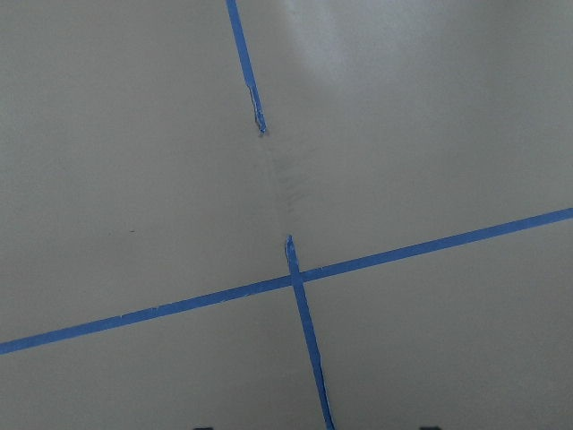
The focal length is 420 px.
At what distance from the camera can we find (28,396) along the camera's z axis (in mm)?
381

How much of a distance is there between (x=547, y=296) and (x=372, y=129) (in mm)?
232

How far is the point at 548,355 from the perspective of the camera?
38.7 cm

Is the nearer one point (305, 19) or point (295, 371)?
point (295, 371)

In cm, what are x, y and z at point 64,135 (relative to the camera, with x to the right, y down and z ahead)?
(-22.3, -8.2, 41.8)

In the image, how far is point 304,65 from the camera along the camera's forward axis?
1.410 ft

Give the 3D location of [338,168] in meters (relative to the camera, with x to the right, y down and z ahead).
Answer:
(0.052, -0.048, 0.413)

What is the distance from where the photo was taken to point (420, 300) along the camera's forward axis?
395 mm

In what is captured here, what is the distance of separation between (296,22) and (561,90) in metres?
0.282

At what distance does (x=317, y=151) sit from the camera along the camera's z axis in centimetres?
41.6

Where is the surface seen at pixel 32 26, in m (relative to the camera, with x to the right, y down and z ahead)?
(-0.268, -0.202, 0.436)

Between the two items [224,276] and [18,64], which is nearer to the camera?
[224,276]

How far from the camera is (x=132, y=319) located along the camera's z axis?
15.41 inches

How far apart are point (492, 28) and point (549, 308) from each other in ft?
0.952

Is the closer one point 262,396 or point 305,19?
point 262,396

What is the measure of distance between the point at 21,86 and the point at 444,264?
461 millimetres

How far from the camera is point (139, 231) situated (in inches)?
15.90

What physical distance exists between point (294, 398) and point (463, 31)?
15.97 inches

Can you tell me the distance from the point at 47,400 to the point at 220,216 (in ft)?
0.759

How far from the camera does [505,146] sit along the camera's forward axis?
41.7 cm

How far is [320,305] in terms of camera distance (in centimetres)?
39.4
